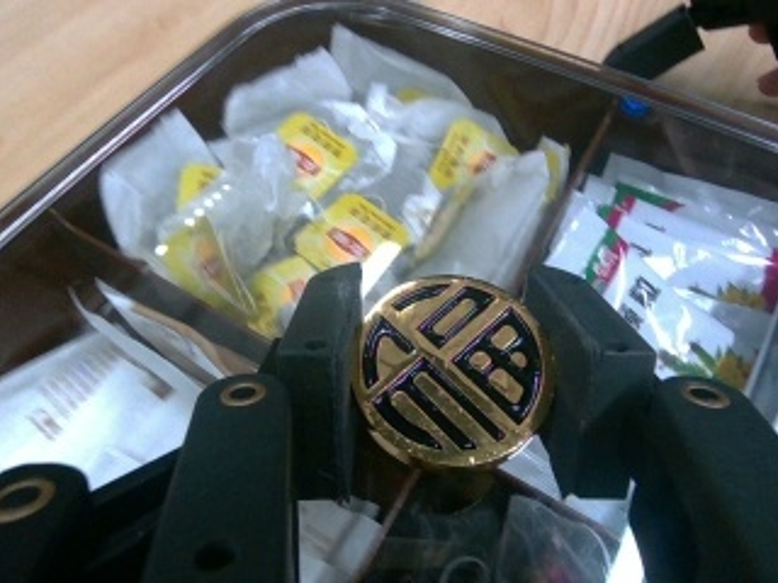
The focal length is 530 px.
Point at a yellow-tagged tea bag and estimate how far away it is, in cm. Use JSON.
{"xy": [327, 154], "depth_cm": 18.5}
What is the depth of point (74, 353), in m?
0.164
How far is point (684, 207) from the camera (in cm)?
17.5
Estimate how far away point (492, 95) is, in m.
0.191
